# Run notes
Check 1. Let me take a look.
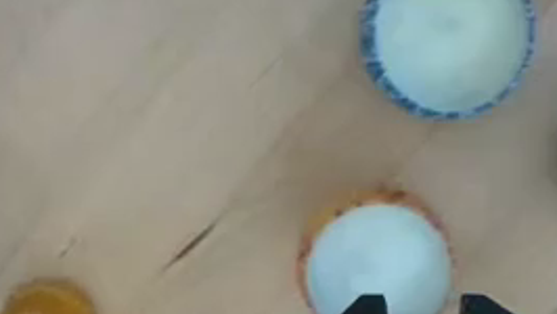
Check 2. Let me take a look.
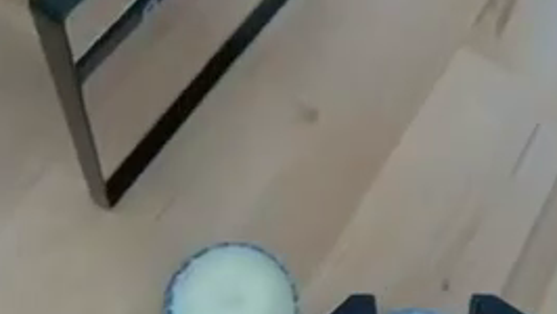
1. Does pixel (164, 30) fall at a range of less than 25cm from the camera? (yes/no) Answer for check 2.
No
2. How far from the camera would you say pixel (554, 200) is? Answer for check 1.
27.7cm
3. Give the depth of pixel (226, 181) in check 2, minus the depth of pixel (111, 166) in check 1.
8.2cm
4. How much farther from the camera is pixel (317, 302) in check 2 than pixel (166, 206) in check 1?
6.4cm
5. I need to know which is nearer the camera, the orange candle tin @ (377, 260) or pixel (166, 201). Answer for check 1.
The orange candle tin @ (377, 260)
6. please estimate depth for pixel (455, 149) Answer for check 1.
27.6cm
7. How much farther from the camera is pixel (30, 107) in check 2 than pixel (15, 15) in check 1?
8.5cm
